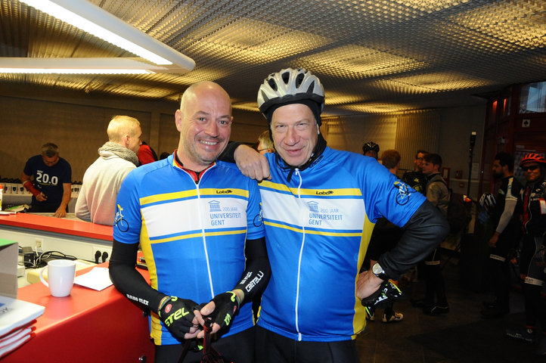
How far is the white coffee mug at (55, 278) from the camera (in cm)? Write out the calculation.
Edge pixels: (57, 259), (57, 297)
Physical size ≈ 14.8 cm
Apparent size = 297 − 259 = 38 px
Focal length ≈ 390 px
Depth = focal length × physical size ÷ apparent size = 390 × 14.8 ÷ 38 = 151.9 cm
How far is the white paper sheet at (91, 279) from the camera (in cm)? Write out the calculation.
Edge pixels: (75, 284), (107, 268)
Physical size ≈ 16.3 cm
Apparent size = √((107 − 75)² + (284 − 268)²) = 36 px
Depth = focal length × physical size ÷ apparent size = 390 × 16.3 ÷ 36 = 176.6 cm
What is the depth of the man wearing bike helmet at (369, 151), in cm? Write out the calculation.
Edge pixels: (371, 141), (371, 157)
Physical size ≈ 22.1 cm
Apparent size = 157 − 141 = 16 px
Depth = focal length × physical size ÷ apparent size = 390 × 22.1 ÷ 16 = 538.7 cm
